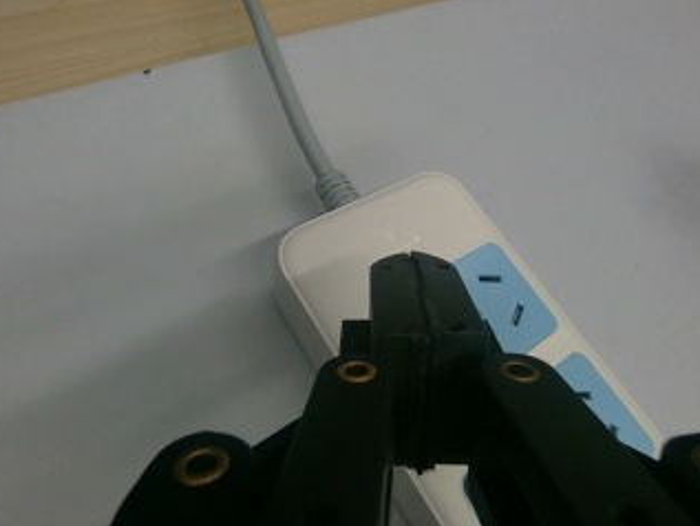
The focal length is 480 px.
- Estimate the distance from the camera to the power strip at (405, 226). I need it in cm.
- 15.0 cm
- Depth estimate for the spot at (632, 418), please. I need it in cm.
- 13.5 cm
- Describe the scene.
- A white power strip with light blue socket panels lies on a pale grey surface, its grey cord running up toward a strip of light wood at the top left. A closed black gripper with brass-coloured rings at its joints reaches in from the bottom, covering part of the strip. Soft shadows fall across the surface.
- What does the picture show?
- A black gripper is in front of a white power strip with blue socket panels on a pale surface.
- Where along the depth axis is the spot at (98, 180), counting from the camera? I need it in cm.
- 17.0 cm
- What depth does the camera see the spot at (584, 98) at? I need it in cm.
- 24.1 cm
